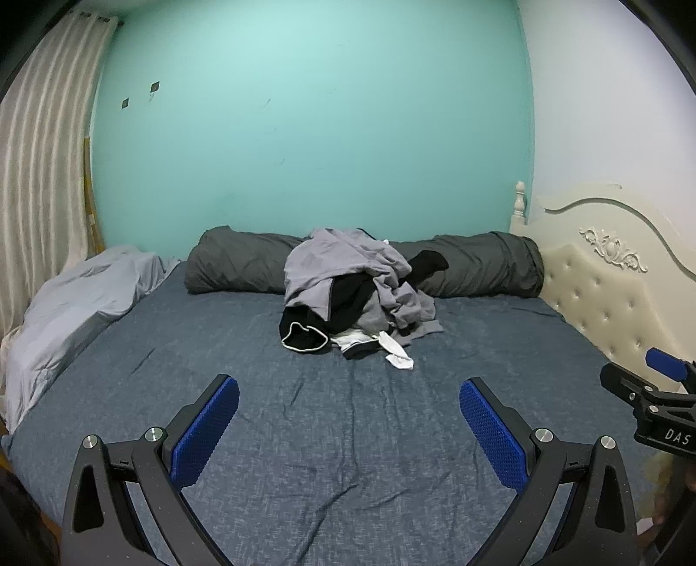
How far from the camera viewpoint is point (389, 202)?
4.220ft

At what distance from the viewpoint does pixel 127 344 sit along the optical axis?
2.353 feet

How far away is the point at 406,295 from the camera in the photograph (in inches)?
34.71

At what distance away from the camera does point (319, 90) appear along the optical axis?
40.83 inches

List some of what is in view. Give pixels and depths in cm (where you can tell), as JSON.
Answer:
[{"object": "curtain", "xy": [44, 153]}, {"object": "light grey garment", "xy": [322, 261], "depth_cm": 91.4}, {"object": "turquoise wall", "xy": [305, 131], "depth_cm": 112.9}, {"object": "long dark grey rolled duvet", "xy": [479, 261], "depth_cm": 113.4}, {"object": "bed", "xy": [331, 436], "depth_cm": 53.9}, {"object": "pale grey blanket", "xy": [74, 301]}]

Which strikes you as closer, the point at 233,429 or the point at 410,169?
the point at 233,429

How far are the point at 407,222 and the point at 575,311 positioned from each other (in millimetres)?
936

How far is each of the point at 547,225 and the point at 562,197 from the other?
0.186 m

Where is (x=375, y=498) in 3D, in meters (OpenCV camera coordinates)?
(0.050, 0.381, 0.405)

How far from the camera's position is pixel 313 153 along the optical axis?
3.864 feet

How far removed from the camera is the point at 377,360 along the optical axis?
31.12 inches

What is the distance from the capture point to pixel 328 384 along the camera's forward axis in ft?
2.266

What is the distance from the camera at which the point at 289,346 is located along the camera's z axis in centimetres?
80.8

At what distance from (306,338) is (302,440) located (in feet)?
1.180

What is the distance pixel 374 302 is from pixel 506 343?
516mm

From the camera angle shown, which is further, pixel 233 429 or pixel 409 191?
pixel 409 191

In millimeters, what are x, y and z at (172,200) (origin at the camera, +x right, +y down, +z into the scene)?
(-1004, -556, 1225)

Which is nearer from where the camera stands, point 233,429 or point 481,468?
point 481,468
